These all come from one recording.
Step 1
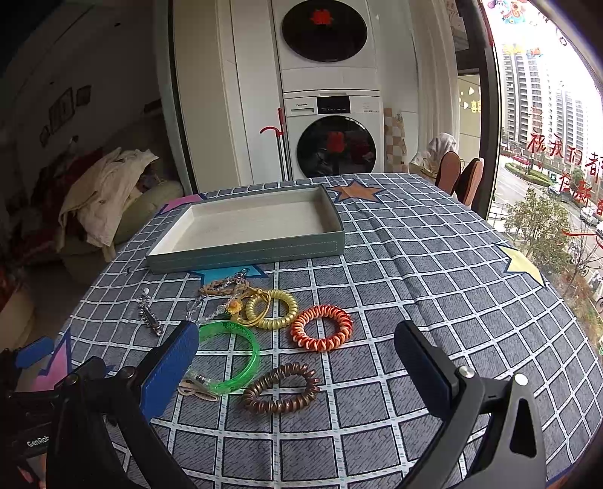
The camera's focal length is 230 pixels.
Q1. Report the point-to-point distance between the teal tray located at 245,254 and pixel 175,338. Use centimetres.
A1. Approx. 22.3 centimetres.

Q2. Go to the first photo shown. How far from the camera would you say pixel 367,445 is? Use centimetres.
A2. Approx. 11.7 centimetres.

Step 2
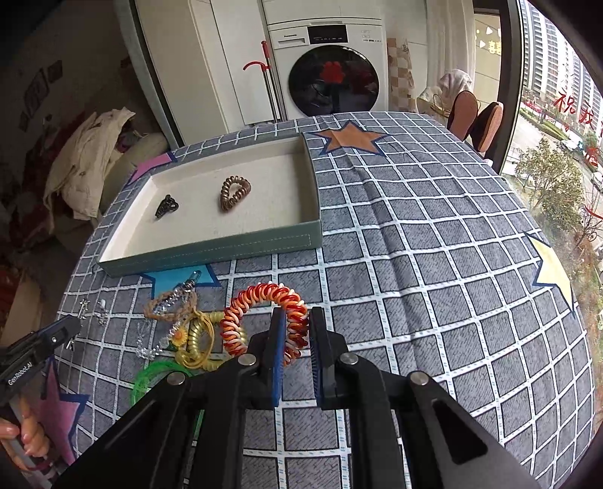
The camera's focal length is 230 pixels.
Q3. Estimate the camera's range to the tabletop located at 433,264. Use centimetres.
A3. Approx. 19.4 centimetres.

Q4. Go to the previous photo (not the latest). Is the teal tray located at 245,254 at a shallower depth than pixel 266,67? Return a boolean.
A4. True

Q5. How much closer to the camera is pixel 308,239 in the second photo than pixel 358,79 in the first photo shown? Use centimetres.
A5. 83.5 centimetres.

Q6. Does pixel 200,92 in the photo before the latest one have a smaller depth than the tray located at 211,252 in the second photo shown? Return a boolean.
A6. False

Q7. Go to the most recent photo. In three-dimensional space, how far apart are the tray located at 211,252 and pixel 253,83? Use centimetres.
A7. Approx. 129.2 centimetres.

